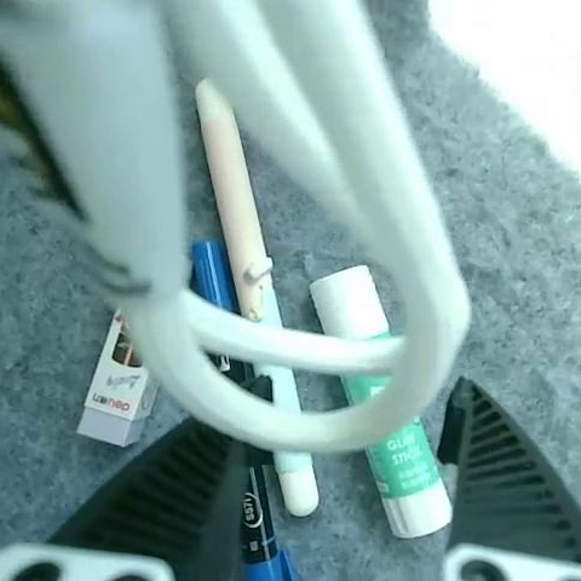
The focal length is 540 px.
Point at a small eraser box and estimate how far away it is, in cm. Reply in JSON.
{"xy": [115, 387], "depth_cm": 16.3}
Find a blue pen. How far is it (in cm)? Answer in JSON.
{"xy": [214, 283], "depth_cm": 17.5}
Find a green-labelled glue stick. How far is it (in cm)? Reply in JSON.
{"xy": [395, 448], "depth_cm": 16.2}
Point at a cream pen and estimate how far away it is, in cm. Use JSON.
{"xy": [230, 195], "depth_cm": 17.5}
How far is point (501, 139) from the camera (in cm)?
19.0
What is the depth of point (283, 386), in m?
0.17
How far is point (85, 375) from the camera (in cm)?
17.8
